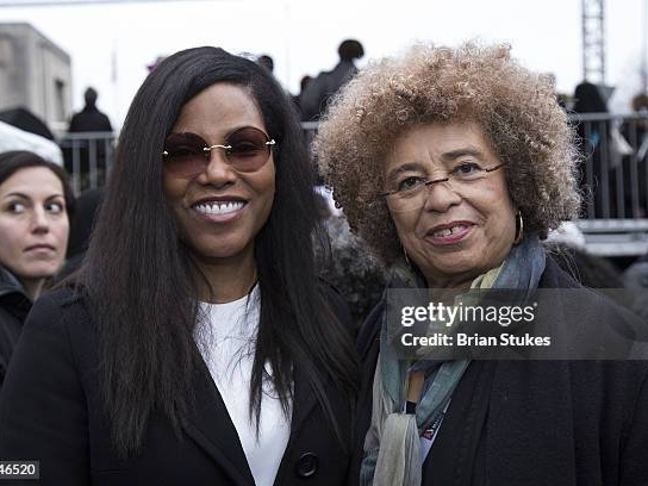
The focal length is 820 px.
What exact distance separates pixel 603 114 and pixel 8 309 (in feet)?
18.9

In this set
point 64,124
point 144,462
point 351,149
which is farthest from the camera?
point 64,124

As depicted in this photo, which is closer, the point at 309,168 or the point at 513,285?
the point at 513,285

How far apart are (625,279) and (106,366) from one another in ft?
10.4

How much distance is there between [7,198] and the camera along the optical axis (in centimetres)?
293

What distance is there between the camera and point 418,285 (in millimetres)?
2061

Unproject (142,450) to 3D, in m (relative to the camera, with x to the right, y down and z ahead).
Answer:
(-0.39, 0.44, 1.76)

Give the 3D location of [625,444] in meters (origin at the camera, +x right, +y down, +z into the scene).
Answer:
(0.62, 0.41, 1.68)

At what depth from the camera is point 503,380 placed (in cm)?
177

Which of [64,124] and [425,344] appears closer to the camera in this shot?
[425,344]

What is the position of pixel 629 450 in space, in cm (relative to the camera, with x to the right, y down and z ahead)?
(62, 42, 167)

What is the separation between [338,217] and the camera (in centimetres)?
298

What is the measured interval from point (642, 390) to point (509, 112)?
0.68 metres

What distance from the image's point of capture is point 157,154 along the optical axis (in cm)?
189

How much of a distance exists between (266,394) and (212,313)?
25cm

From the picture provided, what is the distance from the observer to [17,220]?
115 inches

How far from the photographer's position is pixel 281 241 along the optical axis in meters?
2.16

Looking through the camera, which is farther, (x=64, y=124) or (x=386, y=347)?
(x=64, y=124)

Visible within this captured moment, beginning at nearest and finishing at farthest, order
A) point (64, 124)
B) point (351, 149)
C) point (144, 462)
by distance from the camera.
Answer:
point (144, 462) < point (351, 149) < point (64, 124)

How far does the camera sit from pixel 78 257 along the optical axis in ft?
11.0

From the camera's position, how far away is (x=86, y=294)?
1.89 metres

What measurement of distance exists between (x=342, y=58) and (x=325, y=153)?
10.6 feet

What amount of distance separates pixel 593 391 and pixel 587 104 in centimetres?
598
